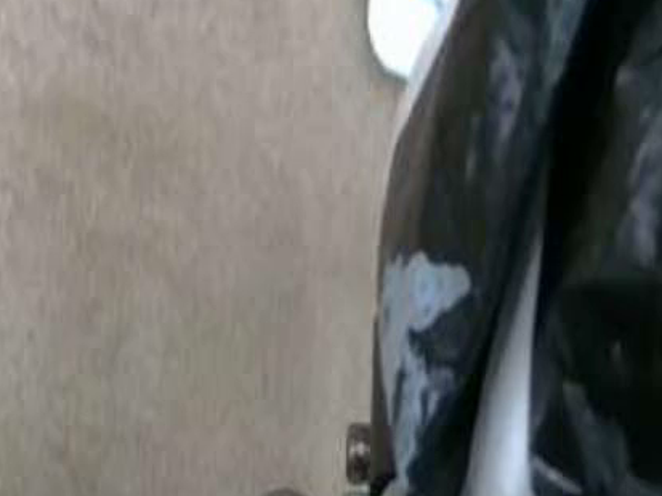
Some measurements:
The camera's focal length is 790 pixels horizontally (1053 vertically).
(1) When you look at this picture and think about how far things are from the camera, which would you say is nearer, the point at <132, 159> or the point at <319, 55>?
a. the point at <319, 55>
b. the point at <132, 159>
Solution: b
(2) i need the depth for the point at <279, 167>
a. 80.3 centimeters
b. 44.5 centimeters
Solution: b
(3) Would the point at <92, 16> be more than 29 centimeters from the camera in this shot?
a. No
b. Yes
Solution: b
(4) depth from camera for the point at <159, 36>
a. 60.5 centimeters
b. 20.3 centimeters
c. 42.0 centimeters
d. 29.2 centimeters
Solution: c
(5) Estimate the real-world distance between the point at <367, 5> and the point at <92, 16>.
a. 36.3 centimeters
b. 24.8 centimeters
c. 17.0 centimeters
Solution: c
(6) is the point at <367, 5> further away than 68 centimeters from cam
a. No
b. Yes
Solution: a
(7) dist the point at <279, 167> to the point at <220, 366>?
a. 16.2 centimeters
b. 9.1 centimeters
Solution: b
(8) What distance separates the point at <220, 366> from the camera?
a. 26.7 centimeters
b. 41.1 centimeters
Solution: b
